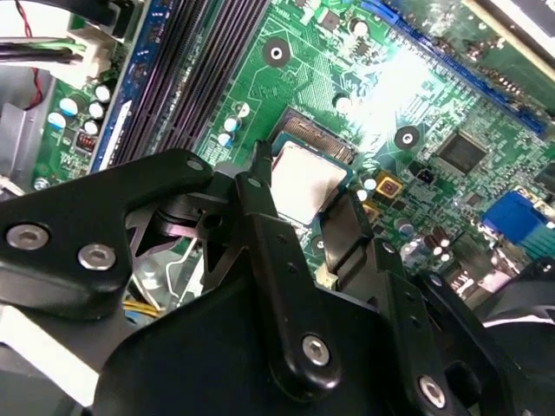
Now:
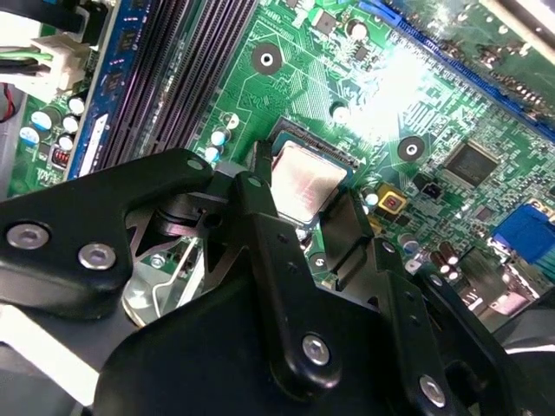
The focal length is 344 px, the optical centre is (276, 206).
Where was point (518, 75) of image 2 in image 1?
[499, 68]
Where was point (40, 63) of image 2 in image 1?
[74, 53]
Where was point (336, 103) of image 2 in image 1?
[338, 94]
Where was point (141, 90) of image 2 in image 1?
[161, 80]
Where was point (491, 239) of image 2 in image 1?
[480, 224]
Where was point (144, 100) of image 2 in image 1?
[163, 89]
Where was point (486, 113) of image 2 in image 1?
[475, 106]
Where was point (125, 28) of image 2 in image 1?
[152, 22]
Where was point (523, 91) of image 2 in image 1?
[505, 82]
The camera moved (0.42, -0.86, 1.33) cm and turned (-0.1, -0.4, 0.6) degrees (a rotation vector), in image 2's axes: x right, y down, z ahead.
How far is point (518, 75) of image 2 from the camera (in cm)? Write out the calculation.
Same point in image 1: (499, 68)
Lens distortion: small
Corrected for the turn = (499, 68) rotated by (0.1, 0.4, -0.6) degrees = (501, 64)
Disparity in x = 501 − 518 = -17 px
Pixels from centre = 501 − 276 = 225 px
Depth = (focal length × move right − pixels from centre × move ahead) / disparity = (344 × 0.42 − 225 × 1.33) / (-17) = (144.48 − 299.25) / (-17) = -154.77 / (-17) = 9.1 cm
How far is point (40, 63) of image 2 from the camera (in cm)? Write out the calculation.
Same point in image 1: (74, 53)
Lens distortion: small
Corrected for the turn = (74, 53) rotated by (0.1, 0.4, -0.6) degrees = (75, 55)
Disparity in x = 75 − 40 = 35 px
Pixels from centre = 75 − 276 = -201 px
Depth = (focal length × move right − pixels from centre × move ahead) / disparity = (344 × 0.42 − (-201) × 1.33) / 35 = (144.48 − (-267.33)) / 35 = 411.81 / 35 = 11.8 cm
